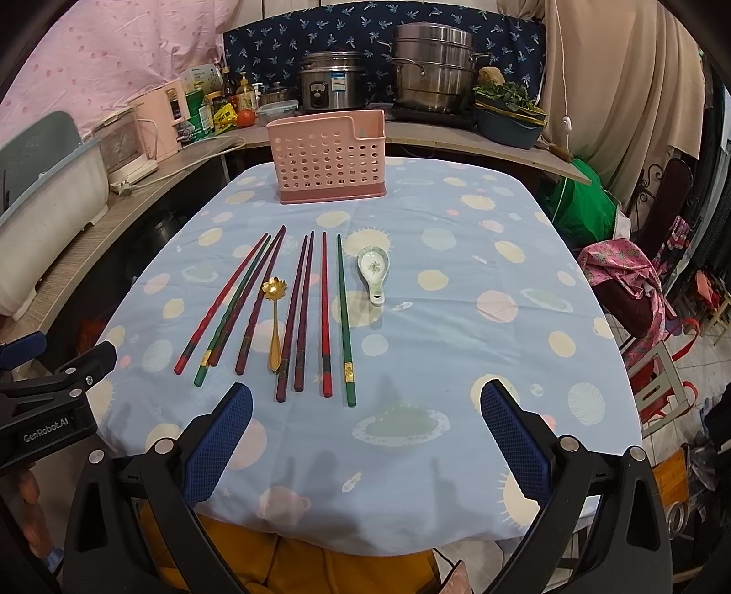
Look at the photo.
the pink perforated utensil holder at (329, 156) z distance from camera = 40 centimetres
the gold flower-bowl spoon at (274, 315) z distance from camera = 29 centimetres
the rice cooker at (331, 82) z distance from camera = 75 centimetres
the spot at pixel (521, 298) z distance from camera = 30 centimetres
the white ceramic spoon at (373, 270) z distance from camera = 33 centimetres
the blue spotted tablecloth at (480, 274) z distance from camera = 32 centimetres
